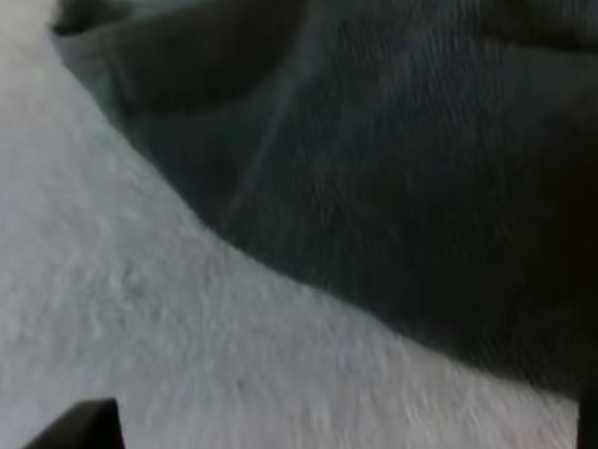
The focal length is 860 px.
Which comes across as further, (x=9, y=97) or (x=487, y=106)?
(x=9, y=97)

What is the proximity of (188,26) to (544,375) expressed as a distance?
7.01 inches

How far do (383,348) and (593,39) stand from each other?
0.12 m

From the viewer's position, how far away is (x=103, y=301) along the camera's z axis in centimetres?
32.4

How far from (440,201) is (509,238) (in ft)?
0.08

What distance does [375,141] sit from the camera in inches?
11.39

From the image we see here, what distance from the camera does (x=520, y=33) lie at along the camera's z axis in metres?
0.29

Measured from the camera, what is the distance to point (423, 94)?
0.941ft

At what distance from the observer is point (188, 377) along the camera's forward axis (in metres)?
0.30

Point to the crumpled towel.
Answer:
(473, 176)

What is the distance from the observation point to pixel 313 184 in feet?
0.97

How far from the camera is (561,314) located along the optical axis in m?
0.26

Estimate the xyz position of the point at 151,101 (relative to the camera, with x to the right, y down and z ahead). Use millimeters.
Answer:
(-55, -46, 328)

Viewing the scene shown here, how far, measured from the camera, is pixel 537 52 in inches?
11.09

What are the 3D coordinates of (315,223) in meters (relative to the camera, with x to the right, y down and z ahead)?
(0.006, 0.000, 0.293)

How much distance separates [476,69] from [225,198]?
97mm

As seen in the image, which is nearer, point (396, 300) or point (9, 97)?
point (396, 300)
